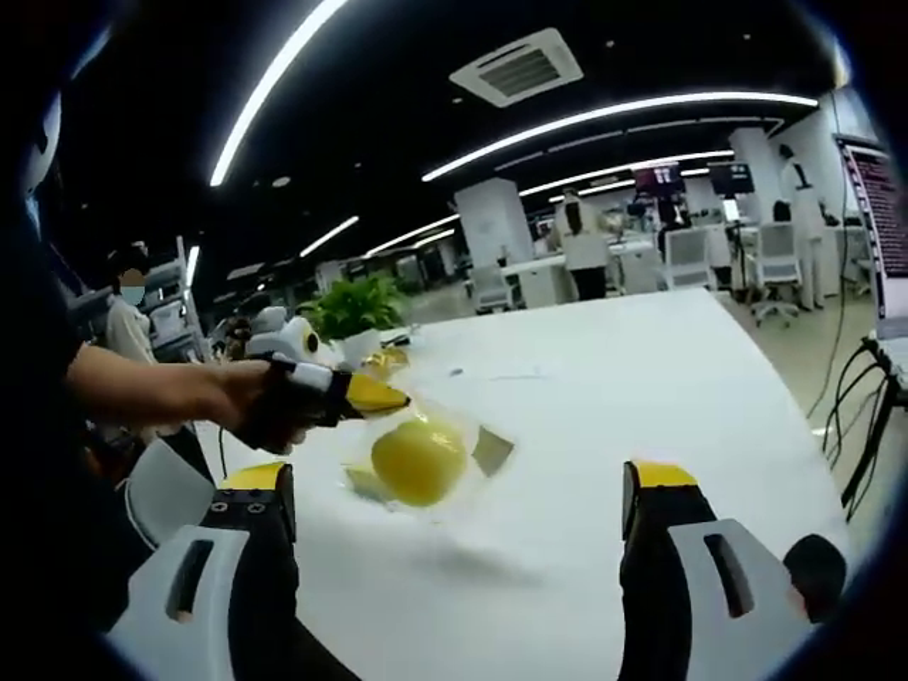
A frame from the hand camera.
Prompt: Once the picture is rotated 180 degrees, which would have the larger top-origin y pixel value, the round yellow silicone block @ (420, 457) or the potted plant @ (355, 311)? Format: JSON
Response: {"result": "the potted plant"}

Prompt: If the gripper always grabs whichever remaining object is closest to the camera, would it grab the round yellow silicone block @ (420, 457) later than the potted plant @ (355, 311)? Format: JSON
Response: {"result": "no"}

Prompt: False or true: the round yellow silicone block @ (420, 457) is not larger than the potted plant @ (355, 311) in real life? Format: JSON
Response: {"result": "true"}

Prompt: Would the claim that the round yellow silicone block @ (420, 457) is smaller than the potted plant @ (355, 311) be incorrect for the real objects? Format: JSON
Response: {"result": "no"}

